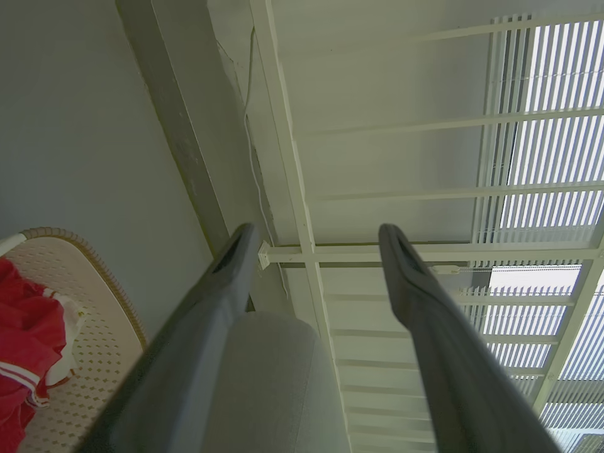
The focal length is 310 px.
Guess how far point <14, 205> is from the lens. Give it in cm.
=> 38.8
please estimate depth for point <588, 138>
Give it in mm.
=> 697
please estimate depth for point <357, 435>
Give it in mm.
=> 1489
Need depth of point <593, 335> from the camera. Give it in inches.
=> 42.2
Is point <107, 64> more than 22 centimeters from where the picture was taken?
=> Yes
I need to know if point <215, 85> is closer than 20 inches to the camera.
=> No
